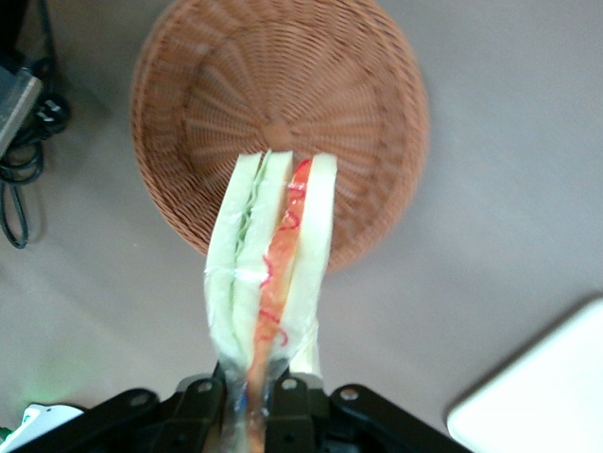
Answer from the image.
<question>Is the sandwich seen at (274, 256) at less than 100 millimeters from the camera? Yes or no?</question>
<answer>No.</answer>
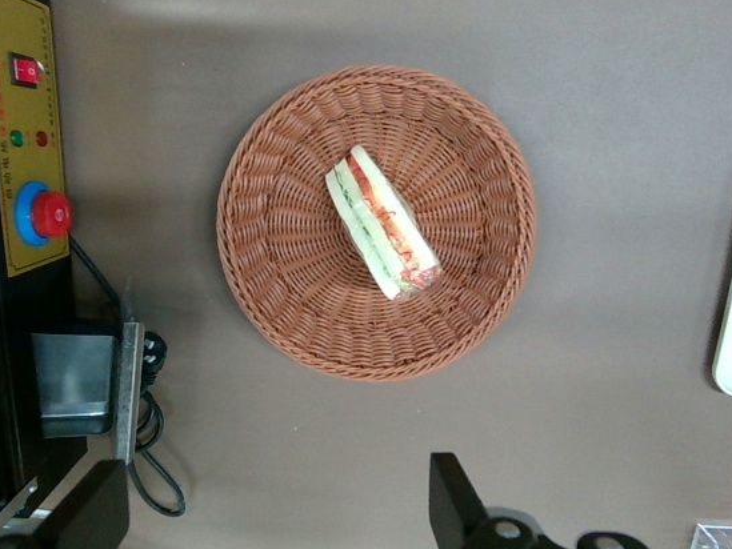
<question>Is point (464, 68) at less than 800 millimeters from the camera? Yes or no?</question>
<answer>Yes.</answer>
